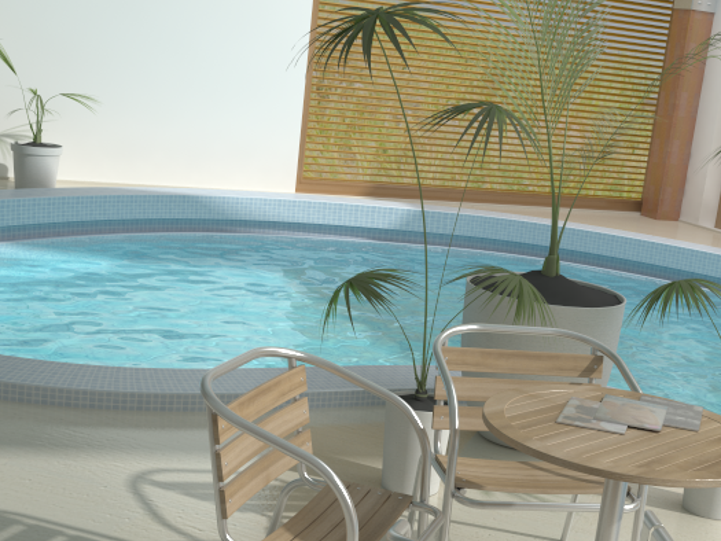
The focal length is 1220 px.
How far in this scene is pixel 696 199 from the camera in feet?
42.1

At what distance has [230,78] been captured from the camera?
11191mm

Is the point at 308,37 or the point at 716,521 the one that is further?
the point at 308,37

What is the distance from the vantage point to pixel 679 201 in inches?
513

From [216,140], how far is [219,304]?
11.6 feet

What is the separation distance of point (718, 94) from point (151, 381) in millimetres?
9076

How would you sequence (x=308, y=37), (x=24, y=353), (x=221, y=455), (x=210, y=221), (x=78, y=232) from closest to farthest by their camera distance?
(x=221, y=455) < (x=24, y=353) < (x=78, y=232) < (x=210, y=221) < (x=308, y=37)

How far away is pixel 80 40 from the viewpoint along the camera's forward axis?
1063 cm

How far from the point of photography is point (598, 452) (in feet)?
8.90

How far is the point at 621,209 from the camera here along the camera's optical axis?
1335 centimetres

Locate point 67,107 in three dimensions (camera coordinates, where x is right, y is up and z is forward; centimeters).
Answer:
(-250, 139, 1070)

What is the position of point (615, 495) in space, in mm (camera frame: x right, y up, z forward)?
(624, -548, 2923)

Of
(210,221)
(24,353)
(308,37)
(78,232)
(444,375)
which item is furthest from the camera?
(308,37)

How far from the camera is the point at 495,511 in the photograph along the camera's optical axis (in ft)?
13.9

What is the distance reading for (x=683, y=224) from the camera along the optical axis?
12.9 m

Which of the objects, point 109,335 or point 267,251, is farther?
point 267,251

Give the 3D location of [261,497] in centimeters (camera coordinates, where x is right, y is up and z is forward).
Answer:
(-34, -78, 414)

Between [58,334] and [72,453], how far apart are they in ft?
8.60

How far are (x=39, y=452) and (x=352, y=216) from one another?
6.85 metres

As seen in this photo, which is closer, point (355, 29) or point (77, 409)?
point (355, 29)

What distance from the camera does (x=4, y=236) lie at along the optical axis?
30.7 feet

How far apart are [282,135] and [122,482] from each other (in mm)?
7607

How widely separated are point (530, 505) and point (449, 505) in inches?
8.9
